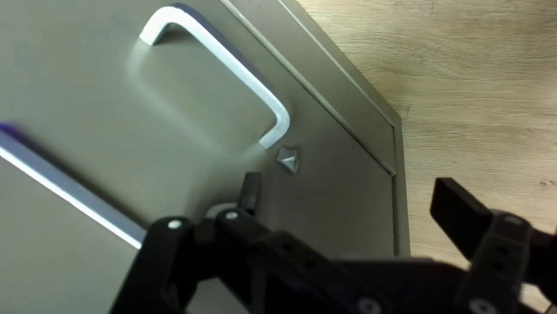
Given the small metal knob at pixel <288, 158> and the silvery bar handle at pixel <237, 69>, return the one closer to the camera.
It looks like the silvery bar handle is nearer.
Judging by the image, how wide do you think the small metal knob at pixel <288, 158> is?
My estimate is 1.6 cm.
